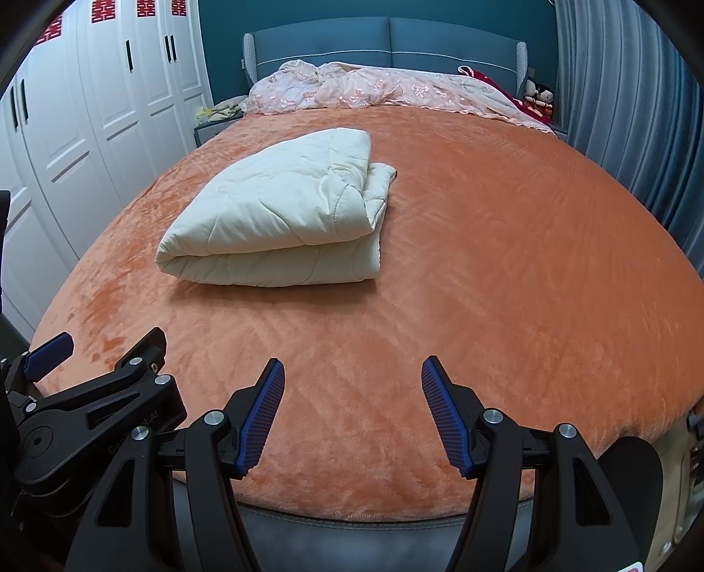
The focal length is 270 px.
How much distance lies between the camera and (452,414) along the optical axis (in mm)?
79

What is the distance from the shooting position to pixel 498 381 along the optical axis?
0.21 metres

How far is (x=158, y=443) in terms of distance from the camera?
62 millimetres

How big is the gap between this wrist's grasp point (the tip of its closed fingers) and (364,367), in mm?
111

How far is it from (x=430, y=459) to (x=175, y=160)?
6.763 feet

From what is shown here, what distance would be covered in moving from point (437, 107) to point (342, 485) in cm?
154.6

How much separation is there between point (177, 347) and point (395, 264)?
27.2 centimetres

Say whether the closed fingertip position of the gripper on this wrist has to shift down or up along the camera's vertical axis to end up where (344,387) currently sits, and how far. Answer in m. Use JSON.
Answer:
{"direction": "down", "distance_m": 0.041}

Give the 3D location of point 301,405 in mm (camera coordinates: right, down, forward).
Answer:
(-43, 92, 215)

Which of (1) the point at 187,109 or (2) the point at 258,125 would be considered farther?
(1) the point at 187,109

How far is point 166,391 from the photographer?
82 millimetres

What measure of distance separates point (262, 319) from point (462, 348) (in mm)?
203

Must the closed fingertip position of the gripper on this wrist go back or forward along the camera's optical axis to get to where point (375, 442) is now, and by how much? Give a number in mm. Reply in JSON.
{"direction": "forward", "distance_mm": 65}

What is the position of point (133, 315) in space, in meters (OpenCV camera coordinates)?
(-0.302, 0.026, 0.286)

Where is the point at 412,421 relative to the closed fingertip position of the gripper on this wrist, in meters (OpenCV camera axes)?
(0.047, 0.065, 0.073)

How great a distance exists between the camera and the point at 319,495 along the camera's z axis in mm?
173

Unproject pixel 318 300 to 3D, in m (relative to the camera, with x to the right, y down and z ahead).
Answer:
(-0.036, 0.004, 0.292)

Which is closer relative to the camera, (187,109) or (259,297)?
(259,297)

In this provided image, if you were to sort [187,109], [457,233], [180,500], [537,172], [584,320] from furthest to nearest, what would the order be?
[187,109]
[537,172]
[457,233]
[584,320]
[180,500]

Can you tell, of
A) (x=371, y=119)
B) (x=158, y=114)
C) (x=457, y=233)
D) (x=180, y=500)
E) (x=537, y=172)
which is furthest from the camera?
(x=158, y=114)

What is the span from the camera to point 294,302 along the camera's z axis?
29.2cm

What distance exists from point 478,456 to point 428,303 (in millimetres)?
229

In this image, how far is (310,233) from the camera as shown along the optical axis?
238 millimetres

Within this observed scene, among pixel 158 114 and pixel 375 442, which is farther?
pixel 158 114

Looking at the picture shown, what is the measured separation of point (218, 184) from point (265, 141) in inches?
23.79

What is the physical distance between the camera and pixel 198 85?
1404mm

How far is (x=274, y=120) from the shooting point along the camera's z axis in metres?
1.05
